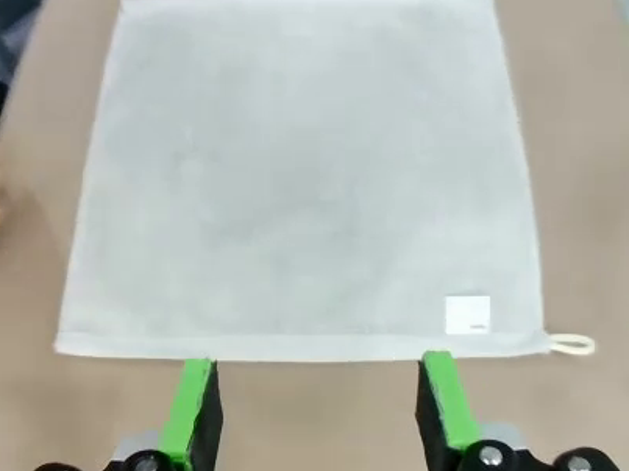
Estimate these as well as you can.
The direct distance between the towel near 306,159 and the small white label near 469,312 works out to 17 cm.
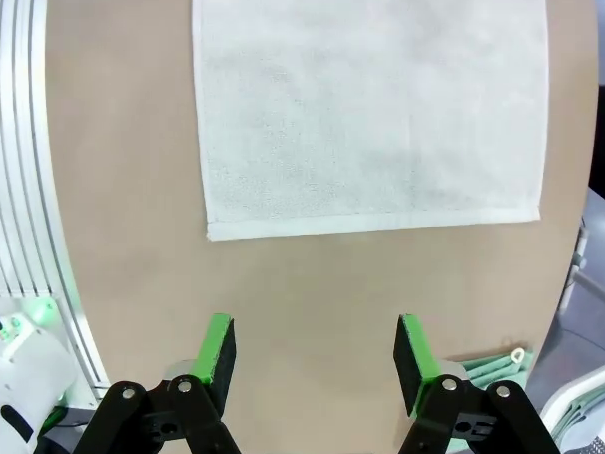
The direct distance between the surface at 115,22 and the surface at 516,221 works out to 44 cm.
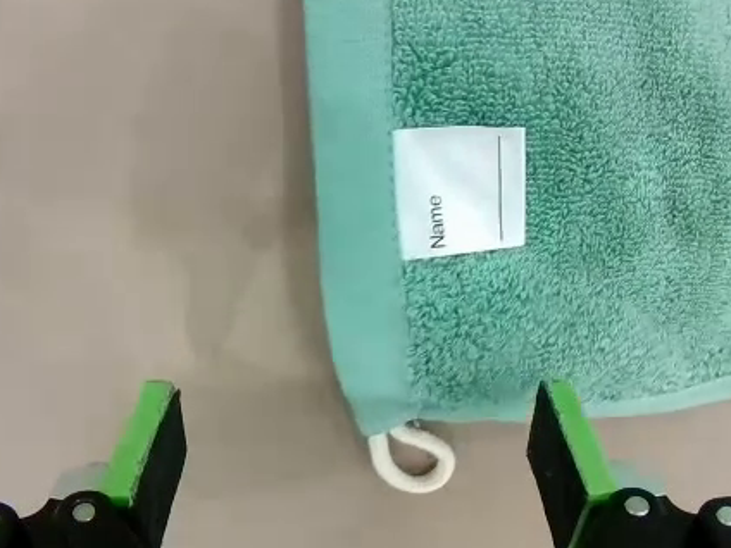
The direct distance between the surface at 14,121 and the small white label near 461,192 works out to 11 cm.
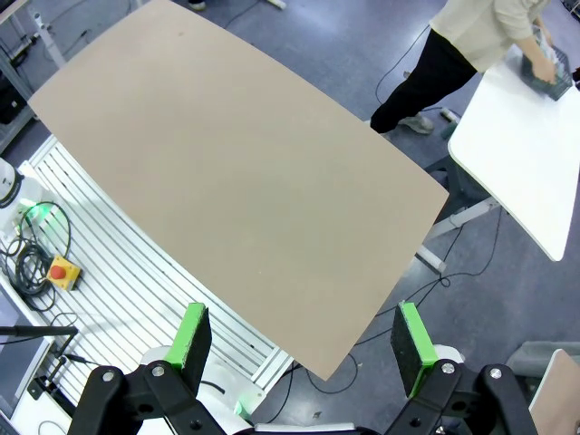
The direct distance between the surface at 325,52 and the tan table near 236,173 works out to 169 cm.
